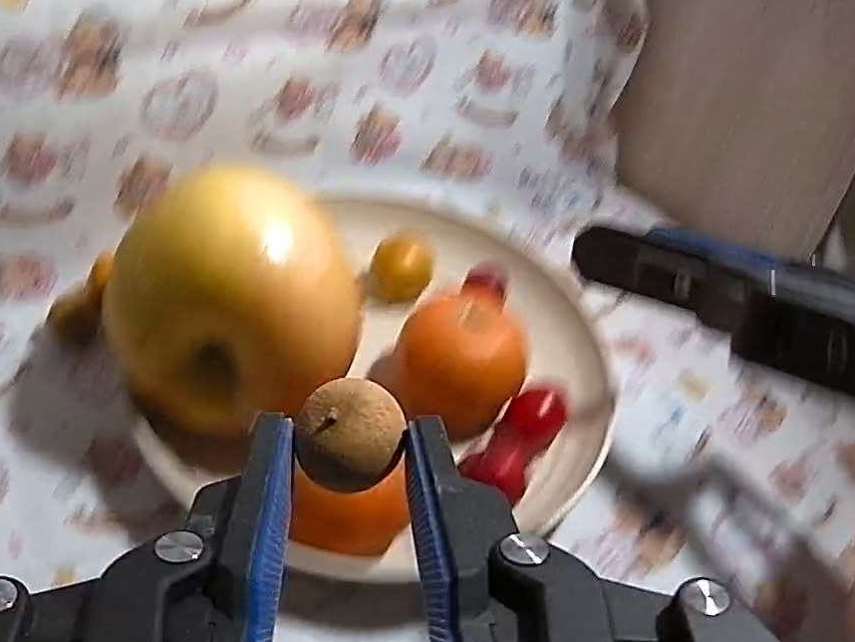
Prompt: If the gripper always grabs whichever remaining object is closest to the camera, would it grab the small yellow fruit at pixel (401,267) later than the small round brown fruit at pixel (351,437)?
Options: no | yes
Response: yes

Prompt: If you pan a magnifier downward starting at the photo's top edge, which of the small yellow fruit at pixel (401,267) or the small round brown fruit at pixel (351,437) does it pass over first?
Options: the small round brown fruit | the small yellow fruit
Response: the small yellow fruit

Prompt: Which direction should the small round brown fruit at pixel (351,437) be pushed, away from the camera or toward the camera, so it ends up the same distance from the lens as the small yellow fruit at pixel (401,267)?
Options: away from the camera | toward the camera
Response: away from the camera

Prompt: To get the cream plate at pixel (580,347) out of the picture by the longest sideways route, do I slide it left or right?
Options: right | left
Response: left

